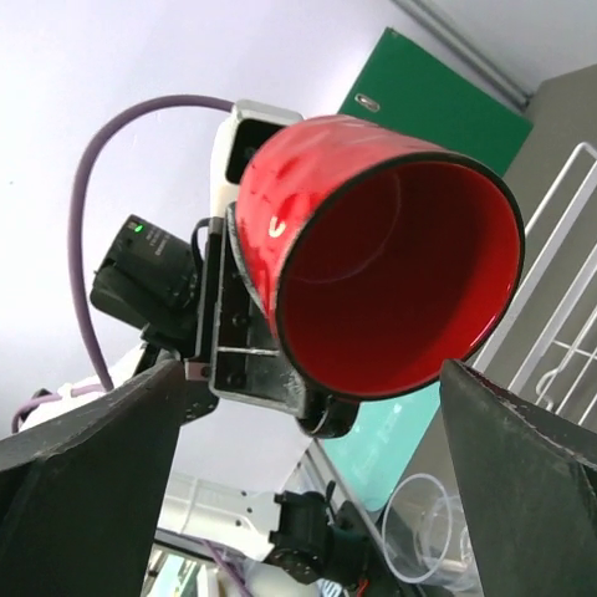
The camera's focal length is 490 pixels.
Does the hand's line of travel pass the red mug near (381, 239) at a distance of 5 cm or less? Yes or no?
yes
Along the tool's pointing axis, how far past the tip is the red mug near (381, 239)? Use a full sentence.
For the fingertips to be even with the red mug near (381, 239), the arm must advance 7.8 cm.
